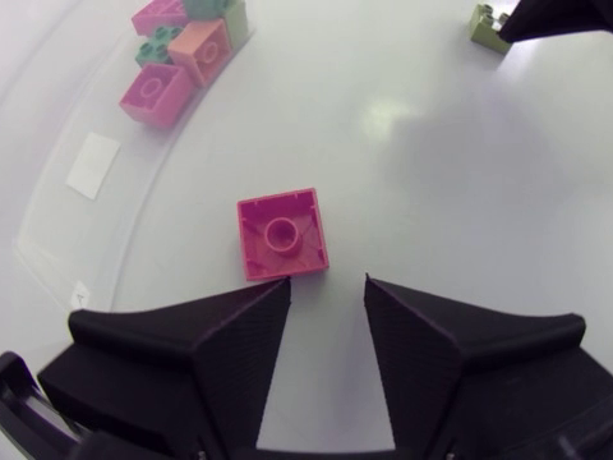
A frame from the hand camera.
### What depth does the camera see the white label at (93,166) at (centimeters)? Reply in plain English.
The white label at (93,166) sits about 14.9 cm away.

### the spot at (350,341) further from lens than the spot at (280,73)
(Y/N)
N

### The white label at (93,166) to the spot at (372,53), how far (centimeters)? Reply in plain English.
roughly 19.4 cm

### Distance from camera to the spot at (372,53) minus distance to the spot at (411,352): what is it (centimeters)? Reply in plain English.
9.1 cm, approximately.

